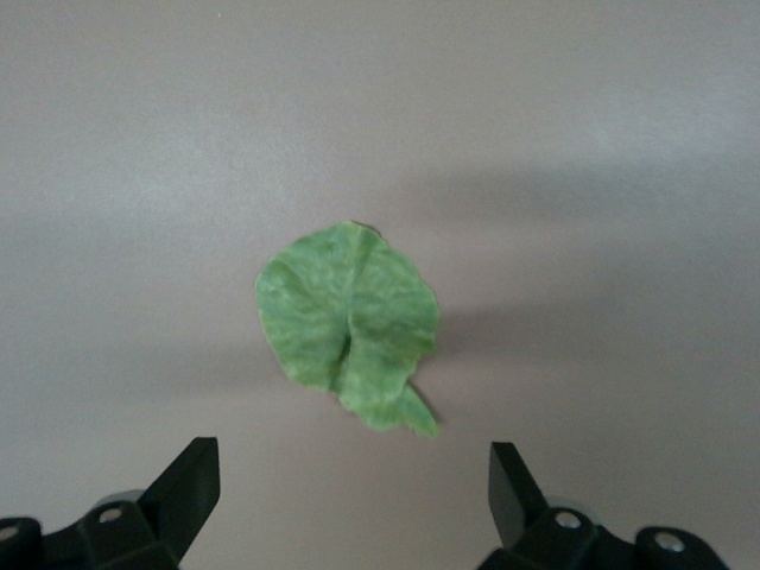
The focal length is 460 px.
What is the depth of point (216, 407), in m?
0.31
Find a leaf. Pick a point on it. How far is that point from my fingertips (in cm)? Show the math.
Where the fingertips would meet: at (354, 464), depth ≈ 16.4 cm
Leaf: at (347, 308), depth ≈ 28.5 cm
Forward = object depth − fingertip depth = 28.5 − 16.4 = 12.1 cm
Right of the fingertips ≈ -1.2 cm
Down from the fingertips ≈ -5.1 cm
Straight-line distance = √(forward² + right² + down²) = √(12.1² + (-1.2)² + (-5.1)²) = 13.2 cm
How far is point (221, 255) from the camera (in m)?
0.29
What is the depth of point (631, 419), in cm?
30.4
